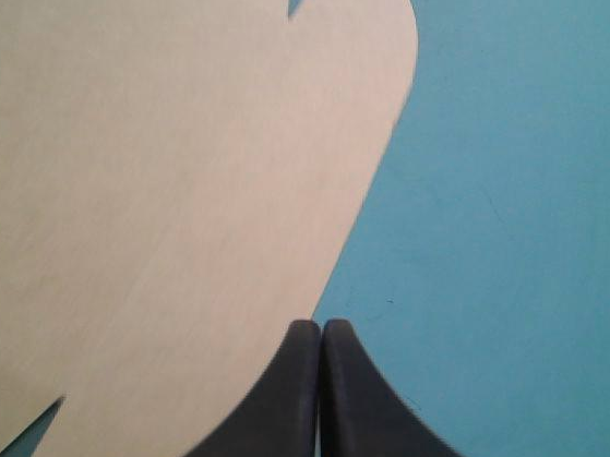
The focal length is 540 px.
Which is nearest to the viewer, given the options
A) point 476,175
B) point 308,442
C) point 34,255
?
point 308,442

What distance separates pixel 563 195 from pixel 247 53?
0.25 meters

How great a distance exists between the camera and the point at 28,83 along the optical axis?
339 mm

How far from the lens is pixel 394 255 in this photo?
0.35 m

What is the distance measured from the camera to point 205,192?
1.107 ft

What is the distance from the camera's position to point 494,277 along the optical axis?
1.178ft

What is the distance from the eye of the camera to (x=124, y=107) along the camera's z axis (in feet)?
1.13

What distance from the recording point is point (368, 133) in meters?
0.38

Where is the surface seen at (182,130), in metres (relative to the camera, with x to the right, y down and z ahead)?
(-0.078, -0.063, 0.347)

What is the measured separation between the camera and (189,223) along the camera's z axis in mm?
330

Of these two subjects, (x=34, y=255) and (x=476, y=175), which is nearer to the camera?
(x=34, y=255)

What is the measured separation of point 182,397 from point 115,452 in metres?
0.04

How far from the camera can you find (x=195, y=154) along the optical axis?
34.4cm

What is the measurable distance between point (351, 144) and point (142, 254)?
6.12 inches

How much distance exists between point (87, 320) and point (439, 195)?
0.23 meters

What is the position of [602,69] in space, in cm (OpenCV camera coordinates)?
(24.3, -13.0, 43.7)

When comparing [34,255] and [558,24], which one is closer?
[34,255]

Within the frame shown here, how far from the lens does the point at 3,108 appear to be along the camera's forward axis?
33.2 cm

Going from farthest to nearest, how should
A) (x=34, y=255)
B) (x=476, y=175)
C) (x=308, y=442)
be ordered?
(x=476, y=175) → (x=34, y=255) → (x=308, y=442)

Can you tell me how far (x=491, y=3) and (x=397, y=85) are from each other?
125 millimetres

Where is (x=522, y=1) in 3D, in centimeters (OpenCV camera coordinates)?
(18.1, -18.9, 44.6)

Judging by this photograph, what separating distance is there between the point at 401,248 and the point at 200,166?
140mm

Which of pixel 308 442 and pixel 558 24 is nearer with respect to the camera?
pixel 308 442
